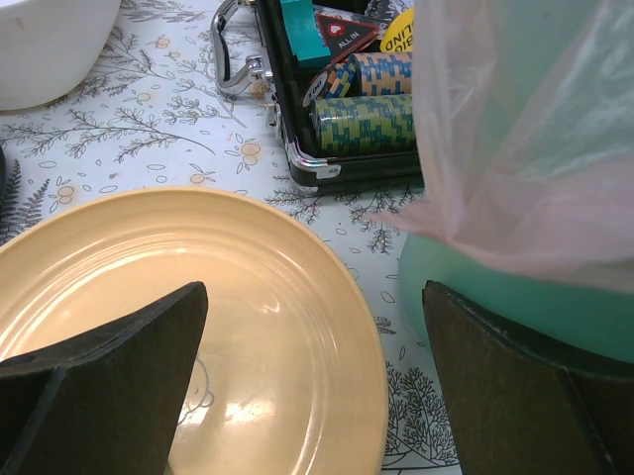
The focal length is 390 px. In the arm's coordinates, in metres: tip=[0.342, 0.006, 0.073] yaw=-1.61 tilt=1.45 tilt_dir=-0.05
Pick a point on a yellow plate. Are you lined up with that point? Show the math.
Yellow plate: pixel (287, 398)
Spot straight below the gripper: (304, 338)
Error right in the picture: about -0.007 m
Error up in the picture: about -0.028 m
Picture right, in the arm's axes = (cos(yaw), sin(yaw)) = (cos(-1.61), sin(-1.61)) = (-0.039, -0.999)
Picture up, in the arm's axes = (-sin(yaw), cos(yaw)) = (0.999, -0.039)
Move = error right * picture right + error up * picture up = -0.007 * (-0.039, -0.999) + (-0.028) * (0.999, -0.039) = (-0.028, 0.008) m
Goal = tip + move = (0.342, 0.006) + (-0.028, 0.008) = (0.314, 0.014) m
Distance to move = sqrt((-0.028)^2 + 0.008^2) = 0.029 m
Lined up (within 0.02 m)? 0.029 >= 0.02, so no
